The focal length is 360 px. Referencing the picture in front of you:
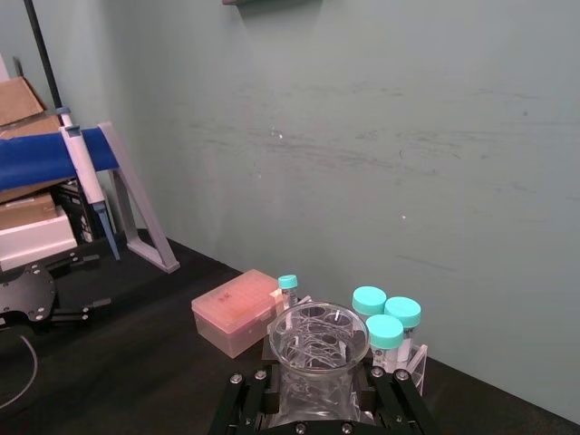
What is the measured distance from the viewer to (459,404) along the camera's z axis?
1.245 ft

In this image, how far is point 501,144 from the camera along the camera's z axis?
56.0 centimetres

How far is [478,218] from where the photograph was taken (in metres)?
0.619

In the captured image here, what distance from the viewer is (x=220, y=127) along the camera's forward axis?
0.999m

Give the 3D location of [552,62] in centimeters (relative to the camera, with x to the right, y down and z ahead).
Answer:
(36.2, -21.5, 48.7)

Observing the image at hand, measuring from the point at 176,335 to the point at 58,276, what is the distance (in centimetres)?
17.1

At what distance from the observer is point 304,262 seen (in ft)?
3.139

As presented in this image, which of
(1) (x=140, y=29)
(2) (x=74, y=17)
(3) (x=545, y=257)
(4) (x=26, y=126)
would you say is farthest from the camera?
(4) (x=26, y=126)

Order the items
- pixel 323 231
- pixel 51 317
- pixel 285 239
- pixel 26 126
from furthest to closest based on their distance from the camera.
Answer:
1. pixel 26 126
2. pixel 285 239
3. pixel 323 231
4. pixel 51 317

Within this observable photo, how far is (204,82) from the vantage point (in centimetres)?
98.1

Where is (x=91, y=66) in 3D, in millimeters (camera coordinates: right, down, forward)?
(-786, -602, 1403)

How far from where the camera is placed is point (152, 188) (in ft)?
4.600

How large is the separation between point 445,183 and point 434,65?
20.1cm

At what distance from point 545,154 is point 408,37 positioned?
0.286 m

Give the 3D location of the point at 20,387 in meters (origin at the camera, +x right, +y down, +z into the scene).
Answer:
(-0.334, 0.211, 0.440)

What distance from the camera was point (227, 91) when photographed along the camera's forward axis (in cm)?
93.3

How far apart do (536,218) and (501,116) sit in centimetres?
17.1

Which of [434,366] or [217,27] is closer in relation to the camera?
[434,366]

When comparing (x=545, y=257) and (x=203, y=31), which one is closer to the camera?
(x=545, y=257)

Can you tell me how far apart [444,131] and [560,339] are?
1.316 ft

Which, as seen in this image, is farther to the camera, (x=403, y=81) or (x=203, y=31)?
(x=203, y=31)

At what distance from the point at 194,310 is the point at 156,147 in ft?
3.068

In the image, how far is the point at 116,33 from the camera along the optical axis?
3.926ft
